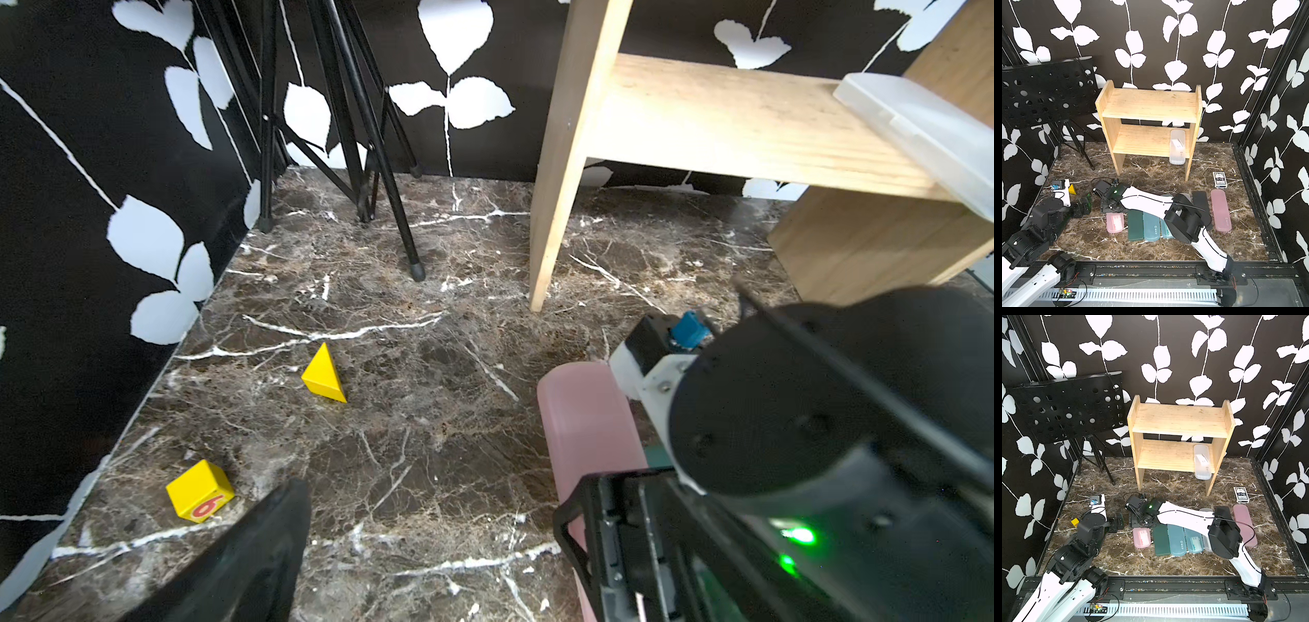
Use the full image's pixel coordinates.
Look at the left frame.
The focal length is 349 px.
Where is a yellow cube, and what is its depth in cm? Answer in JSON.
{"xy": [199, 491], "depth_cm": 27.3}
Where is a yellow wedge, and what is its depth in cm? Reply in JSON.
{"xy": [321, 373], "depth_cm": 34.1}
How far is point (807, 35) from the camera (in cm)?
48.7
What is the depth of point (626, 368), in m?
0.216
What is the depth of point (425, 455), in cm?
33.0
